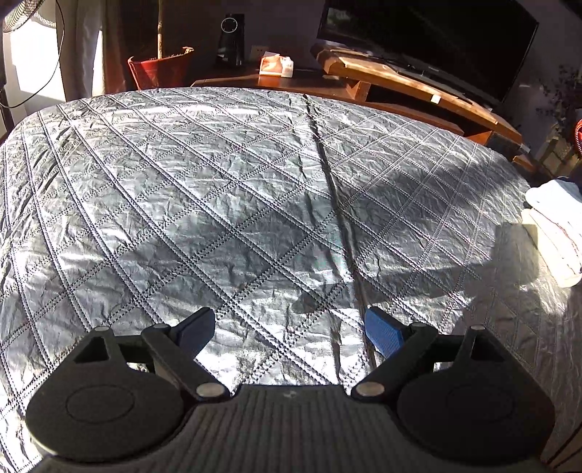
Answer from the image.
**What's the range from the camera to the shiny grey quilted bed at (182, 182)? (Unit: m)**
0.271 metres.

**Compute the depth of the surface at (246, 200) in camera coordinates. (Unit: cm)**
26.9 centimetres.

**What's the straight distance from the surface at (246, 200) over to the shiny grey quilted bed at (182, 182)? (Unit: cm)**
7.6 centimetres.

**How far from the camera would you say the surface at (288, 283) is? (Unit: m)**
0.218 metres.

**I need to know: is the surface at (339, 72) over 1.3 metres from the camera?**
No.

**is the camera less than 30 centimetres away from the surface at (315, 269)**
Yes.

